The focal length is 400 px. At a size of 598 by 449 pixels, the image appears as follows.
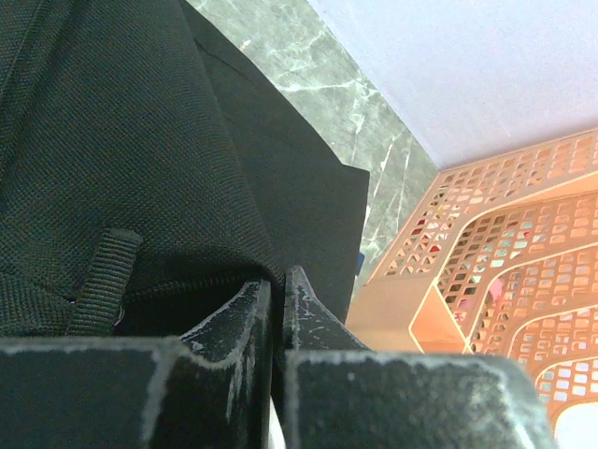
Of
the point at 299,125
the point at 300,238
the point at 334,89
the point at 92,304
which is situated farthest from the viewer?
the point at 334,89

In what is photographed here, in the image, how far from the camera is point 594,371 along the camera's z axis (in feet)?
1.750

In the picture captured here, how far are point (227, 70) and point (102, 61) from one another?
0.393 feet

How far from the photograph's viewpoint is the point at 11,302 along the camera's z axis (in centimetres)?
11.6

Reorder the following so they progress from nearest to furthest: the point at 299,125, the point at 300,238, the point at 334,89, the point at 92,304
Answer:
the point at 92,304, the point at 300,238, the point at 299,125, the point at 334,89

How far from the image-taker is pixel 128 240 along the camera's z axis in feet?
0.423

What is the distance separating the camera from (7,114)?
0.126 meters

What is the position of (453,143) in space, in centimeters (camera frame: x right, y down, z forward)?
(22.1, -11.5, 57.4)

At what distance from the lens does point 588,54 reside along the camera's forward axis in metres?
0.424

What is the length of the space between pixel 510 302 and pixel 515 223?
107 millimetres

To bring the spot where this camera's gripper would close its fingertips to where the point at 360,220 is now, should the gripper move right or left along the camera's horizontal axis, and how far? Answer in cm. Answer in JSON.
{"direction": "right", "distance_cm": 4.7}

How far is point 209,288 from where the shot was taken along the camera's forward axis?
14.7 centimetres

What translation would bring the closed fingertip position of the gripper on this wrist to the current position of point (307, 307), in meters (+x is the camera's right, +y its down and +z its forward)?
(0.008, 0.002, -0.048)

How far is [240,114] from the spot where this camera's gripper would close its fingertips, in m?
0.131

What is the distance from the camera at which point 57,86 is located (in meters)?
0.135

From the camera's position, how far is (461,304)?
1.534ft

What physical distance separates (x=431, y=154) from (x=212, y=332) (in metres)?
0.567

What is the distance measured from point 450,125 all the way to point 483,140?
0.167ft

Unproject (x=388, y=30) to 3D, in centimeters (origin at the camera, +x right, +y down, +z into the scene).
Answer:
(10.5, -22.8, 47.4)

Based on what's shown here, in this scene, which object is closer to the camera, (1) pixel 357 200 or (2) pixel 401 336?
(1) pixel 357 200

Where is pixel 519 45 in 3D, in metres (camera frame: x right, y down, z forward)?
(0.243, -0.197, 0.440)

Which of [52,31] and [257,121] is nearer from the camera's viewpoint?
[52,31]

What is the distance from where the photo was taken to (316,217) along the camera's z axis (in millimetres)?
246

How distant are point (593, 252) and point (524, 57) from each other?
0.270m

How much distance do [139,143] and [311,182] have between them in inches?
5.08

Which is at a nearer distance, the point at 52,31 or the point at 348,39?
the point at 52,31

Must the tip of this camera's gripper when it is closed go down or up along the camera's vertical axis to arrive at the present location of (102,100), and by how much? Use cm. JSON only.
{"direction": "up", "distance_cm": 6.1}
